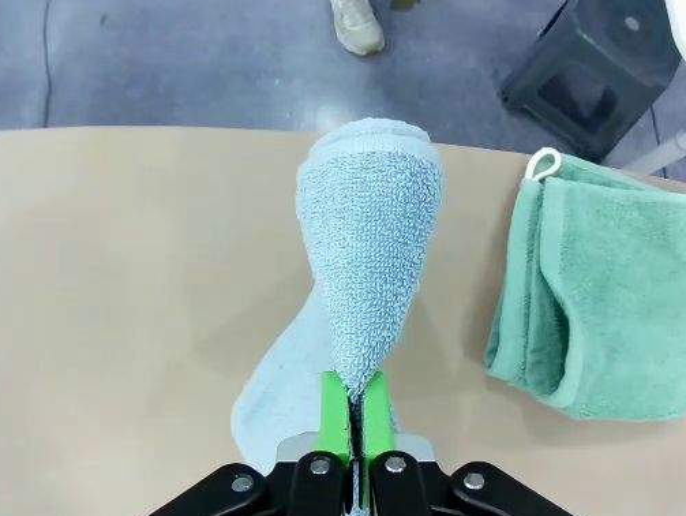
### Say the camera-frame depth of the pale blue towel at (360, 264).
14.0 cm

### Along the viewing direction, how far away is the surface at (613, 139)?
108.4 cm

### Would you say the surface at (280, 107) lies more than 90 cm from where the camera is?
yep

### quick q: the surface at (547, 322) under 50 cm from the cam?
yep

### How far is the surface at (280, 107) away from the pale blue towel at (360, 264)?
124.7 cm

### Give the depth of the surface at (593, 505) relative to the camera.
33.2 cm

